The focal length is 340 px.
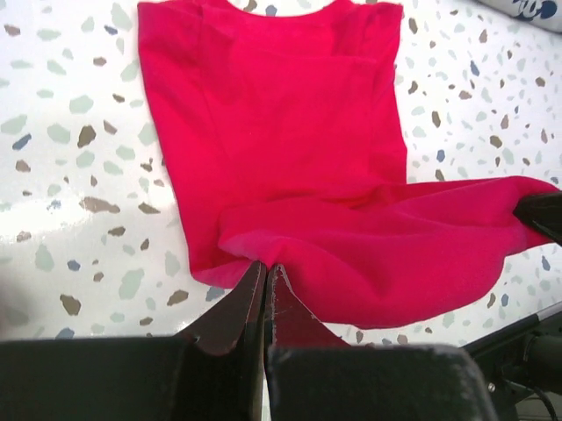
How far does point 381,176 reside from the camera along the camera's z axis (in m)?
0.366

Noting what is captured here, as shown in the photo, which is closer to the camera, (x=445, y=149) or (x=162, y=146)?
(x=162, y=146)

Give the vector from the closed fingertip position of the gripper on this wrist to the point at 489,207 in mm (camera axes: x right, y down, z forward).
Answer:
(126, -28, 48)

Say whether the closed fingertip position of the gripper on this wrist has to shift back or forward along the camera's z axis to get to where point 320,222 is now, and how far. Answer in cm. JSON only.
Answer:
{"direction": "forward", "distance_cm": 15.2}

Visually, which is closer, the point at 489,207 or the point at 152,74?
the point at 489,207

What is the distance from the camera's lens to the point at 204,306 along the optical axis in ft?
0.996

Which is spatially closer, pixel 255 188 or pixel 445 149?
pixel 255 188

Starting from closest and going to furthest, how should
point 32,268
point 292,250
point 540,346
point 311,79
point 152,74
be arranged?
point 292,250
point 32,268
point 152,74
point 311,79
point 540,346

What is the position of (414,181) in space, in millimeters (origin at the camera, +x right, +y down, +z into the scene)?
(146, -36, 392)

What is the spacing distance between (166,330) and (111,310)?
0.157 ft

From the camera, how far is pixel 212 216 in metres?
0.305

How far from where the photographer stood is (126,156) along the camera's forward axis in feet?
0.968

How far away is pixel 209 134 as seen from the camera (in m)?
0.314

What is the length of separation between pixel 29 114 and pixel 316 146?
25.0 centimetres

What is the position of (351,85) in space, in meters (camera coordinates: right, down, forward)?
(0.069, -0.136, 0.362)

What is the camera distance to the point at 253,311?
0.091 metres

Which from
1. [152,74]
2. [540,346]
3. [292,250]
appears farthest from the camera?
[540,346]

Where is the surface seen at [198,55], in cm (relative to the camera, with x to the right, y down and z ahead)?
(-8.1, -14.4, 30.9)

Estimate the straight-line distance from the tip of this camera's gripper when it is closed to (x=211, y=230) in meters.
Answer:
0.165

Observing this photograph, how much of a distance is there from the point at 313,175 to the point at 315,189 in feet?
0.046

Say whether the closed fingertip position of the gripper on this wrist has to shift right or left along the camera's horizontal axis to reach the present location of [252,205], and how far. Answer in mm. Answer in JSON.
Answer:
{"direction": "left", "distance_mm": 23}

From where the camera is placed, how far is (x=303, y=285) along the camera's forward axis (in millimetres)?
150

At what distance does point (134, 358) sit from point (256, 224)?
0.262m

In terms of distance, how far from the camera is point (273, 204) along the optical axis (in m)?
0.316

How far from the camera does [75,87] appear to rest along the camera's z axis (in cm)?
28.7

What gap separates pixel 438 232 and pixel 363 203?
172mm

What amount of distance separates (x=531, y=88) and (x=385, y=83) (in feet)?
0.825
